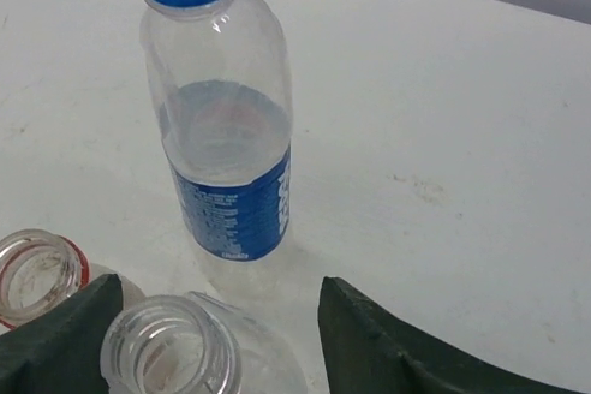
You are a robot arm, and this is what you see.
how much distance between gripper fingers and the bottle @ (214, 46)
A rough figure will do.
The bottle @ (214, 46) is 3 in away.
